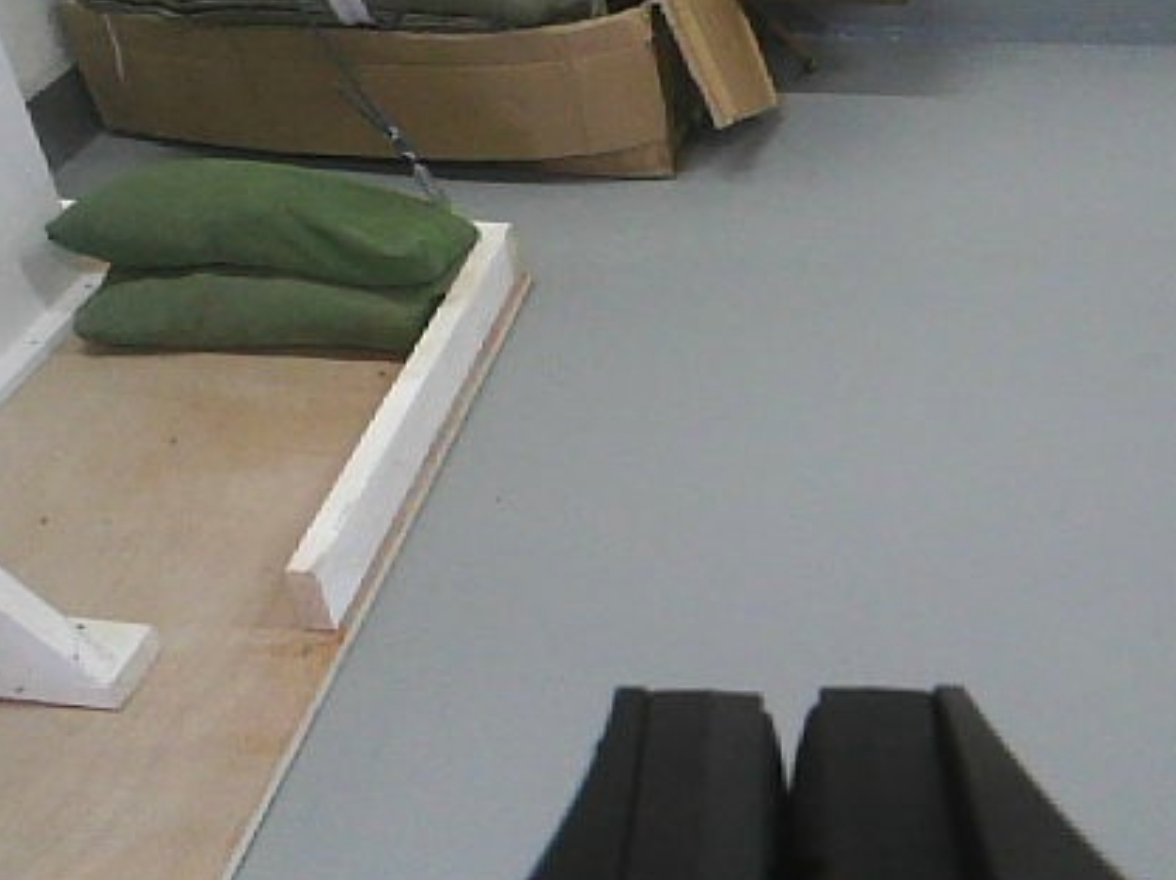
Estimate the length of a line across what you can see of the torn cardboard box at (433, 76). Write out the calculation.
Actual size ~ 104.5 cm
Opposite edges: (86, 78), (768, 75)
Size in the image = sqrt((768 - 86)**2 + (78 - 75)**2) = 682 px
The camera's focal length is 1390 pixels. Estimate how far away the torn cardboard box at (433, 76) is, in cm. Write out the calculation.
Distance = focal length * actual size / size in the image = 1390 * 104.5 / 682 = 213.0 cm
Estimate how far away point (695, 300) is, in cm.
184.2
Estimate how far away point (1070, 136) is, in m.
2.20
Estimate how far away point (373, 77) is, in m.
2.03
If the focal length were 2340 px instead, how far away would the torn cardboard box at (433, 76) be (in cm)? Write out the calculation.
Distance = focal length * actual size / size in the image = 2340 * 104.5 / 682 = 358.5 cm
